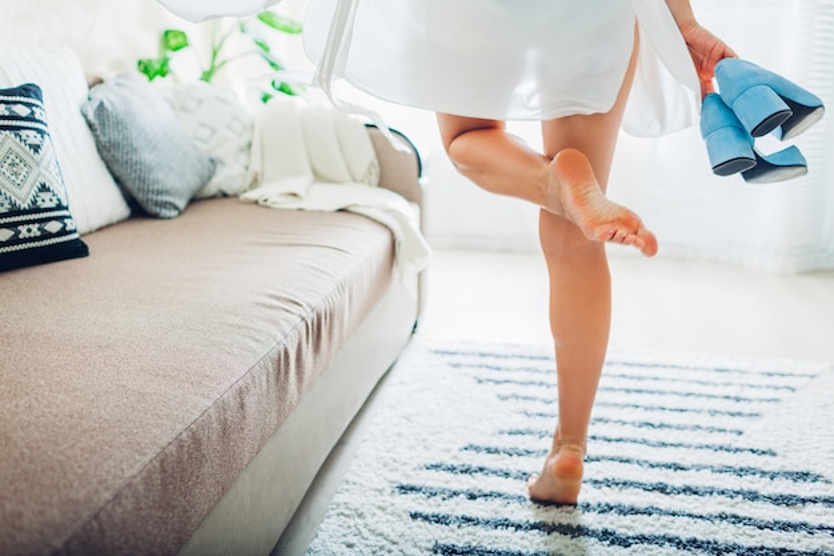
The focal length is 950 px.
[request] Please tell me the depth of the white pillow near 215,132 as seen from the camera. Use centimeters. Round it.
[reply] Roughly 232 cm.
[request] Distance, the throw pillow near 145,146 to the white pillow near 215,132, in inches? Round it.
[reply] About 12 in.
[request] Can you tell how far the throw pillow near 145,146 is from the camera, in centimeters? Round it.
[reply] I'd say 203 cm.
